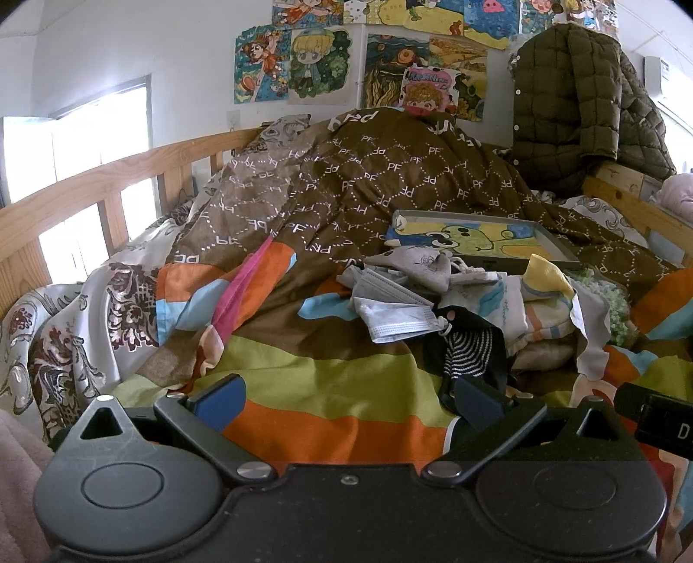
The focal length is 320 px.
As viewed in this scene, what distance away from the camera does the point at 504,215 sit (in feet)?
2.522

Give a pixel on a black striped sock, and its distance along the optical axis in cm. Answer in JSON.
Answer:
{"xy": [470, 349], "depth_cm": 31.6}

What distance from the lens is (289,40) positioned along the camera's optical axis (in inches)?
41.52

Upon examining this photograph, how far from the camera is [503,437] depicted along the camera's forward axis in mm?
69

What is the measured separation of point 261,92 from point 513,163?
108.4 centimetres

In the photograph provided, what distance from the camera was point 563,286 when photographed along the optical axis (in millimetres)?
309

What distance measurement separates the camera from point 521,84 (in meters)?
0.865

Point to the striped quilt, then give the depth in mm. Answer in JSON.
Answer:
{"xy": [329, 390], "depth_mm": 283}

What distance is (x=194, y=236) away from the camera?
376mm

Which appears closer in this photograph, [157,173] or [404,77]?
[157,173]

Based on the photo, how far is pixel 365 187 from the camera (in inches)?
29.61

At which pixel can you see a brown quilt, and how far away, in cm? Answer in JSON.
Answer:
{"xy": [368, 182], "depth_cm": 76.1}

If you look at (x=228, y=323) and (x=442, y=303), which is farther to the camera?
(x=442, y=303)

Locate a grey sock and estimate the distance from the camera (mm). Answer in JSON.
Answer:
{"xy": [418, 266], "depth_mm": 398}

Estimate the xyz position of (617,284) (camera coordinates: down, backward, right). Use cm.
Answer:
(-2.3, -41.2, 45.4)

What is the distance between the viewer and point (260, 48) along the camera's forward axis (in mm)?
1072

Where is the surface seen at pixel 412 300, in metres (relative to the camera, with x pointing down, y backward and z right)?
(0.003, -0.359, 0.069)

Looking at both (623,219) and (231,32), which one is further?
(231,32)

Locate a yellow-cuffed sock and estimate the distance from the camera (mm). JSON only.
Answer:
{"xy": [544, 275], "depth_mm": 322}

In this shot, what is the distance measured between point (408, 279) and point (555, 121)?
3.057 feet

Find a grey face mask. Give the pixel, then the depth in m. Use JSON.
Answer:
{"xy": [399, 318], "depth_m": 0.322}

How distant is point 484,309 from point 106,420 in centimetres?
36.6

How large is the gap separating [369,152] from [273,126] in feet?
1.609
